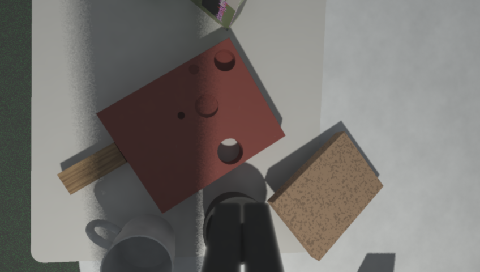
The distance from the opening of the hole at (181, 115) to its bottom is 12 mm.
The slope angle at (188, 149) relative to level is 0°.
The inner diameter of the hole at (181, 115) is 11 mm.
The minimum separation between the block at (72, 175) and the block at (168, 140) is 5 mm.
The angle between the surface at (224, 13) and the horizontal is 90°.
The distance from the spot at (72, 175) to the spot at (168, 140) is 140 mm.
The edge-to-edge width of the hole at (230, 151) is 38 mm.
